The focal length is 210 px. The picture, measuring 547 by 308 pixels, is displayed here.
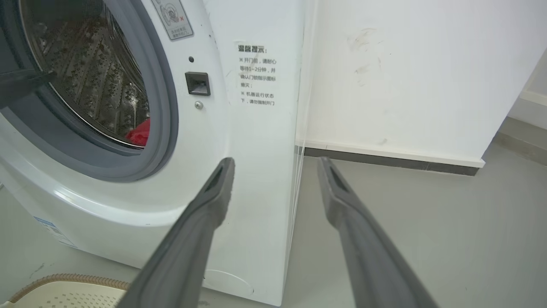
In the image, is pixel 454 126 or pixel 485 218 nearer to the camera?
pixel 485 218

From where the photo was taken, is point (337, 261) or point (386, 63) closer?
point (337, 261)

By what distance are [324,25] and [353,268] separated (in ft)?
2.45

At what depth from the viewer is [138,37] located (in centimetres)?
19.1

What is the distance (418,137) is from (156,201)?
87.8cm

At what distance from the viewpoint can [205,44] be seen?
0.18m

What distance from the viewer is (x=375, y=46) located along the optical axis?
2.170 ft

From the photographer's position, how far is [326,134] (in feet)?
2.85

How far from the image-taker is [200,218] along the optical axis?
0.07 meters

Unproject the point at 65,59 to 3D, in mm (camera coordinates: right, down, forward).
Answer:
(-490, -217, 474)

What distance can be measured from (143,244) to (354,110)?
759mm

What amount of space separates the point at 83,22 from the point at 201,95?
0.56 metres

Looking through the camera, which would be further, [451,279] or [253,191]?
[451,279]

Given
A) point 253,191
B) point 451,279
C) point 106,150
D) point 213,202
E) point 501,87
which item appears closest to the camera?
point 213,202

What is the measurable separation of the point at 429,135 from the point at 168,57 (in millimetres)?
895

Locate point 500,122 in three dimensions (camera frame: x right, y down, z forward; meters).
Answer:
(0.799, -0.098, 0.692)

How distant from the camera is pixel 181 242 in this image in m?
0.07

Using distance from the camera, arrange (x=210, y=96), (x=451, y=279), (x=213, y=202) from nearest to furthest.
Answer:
(x=213, y=202)
(x=210, y=96)
(x=451, y=279)

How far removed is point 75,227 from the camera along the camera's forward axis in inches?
17.22

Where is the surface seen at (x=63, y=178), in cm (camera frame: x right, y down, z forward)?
(-38.1, 5.0, 36.9)

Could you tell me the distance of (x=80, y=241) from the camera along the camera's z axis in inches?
19.01

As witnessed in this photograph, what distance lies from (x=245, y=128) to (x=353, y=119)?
0.70 metres

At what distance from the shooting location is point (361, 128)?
819 mm
